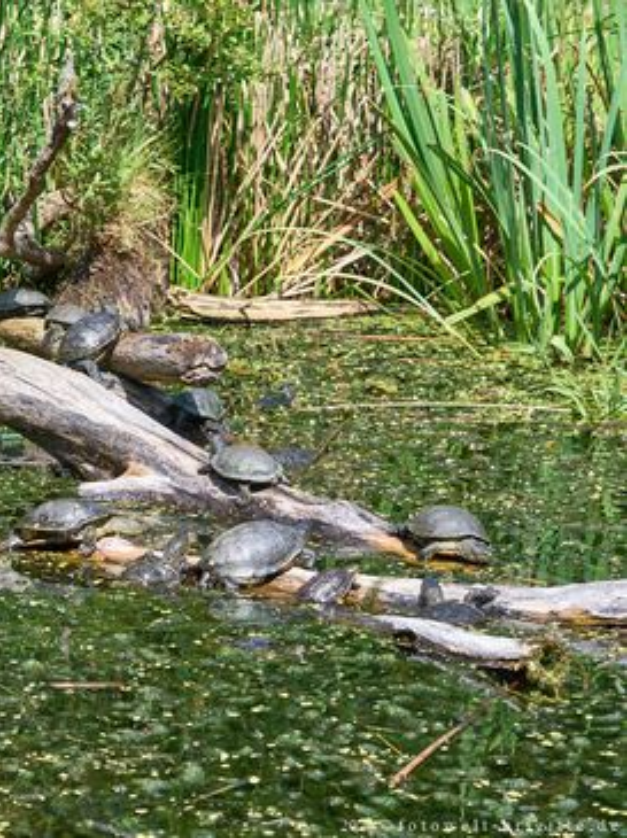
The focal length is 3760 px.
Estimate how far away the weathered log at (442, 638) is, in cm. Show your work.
Edges: (370, 623), (535, 658)
Physical size ≈ 33.6 cm
Size in pixels = √((535 - 370)² + (658 - 623)²) = 169 px
Depth = focal length · physical size / size in pixels = 3760 · 33.6 / 169 = 747.6 cm
